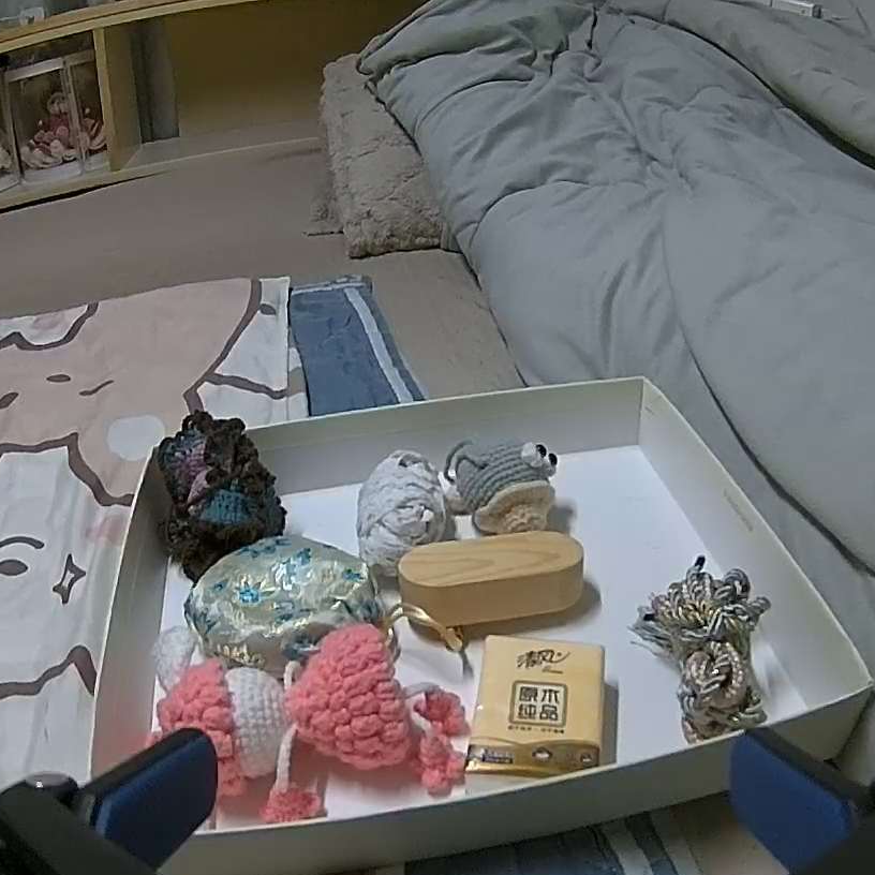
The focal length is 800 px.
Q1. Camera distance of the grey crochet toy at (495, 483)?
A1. 0.423 meters

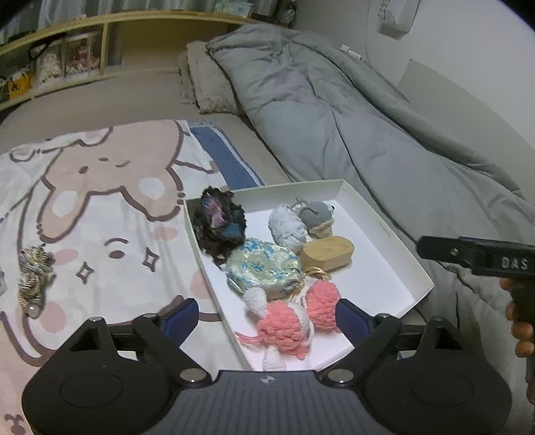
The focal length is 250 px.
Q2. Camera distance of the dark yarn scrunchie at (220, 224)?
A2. 0.319 meters

